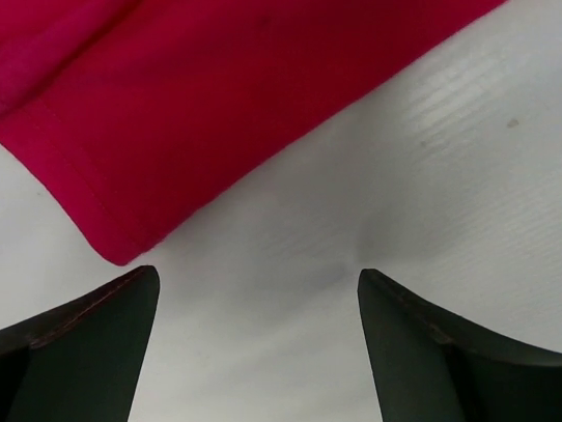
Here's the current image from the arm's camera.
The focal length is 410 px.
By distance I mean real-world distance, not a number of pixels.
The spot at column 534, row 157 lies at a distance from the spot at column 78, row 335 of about 14.3 centimetres.
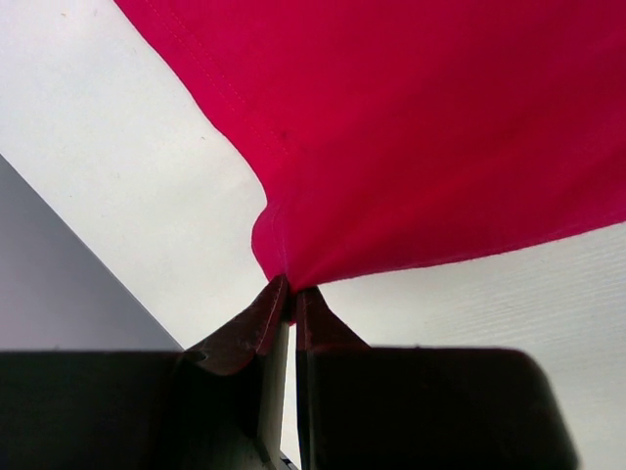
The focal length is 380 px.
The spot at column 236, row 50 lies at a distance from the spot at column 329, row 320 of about 13.3 centimetres.
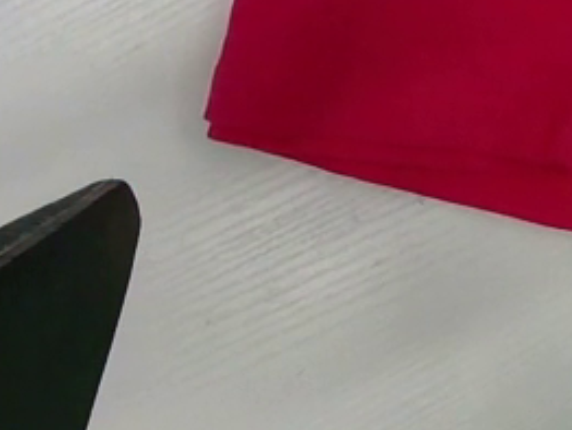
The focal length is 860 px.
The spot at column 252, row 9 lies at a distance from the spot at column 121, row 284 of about 15.6 centimetres.
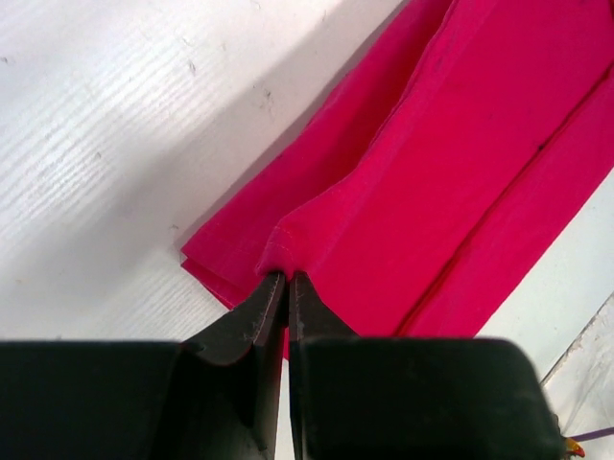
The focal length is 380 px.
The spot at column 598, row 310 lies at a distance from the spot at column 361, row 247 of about 34.6 centimetres.
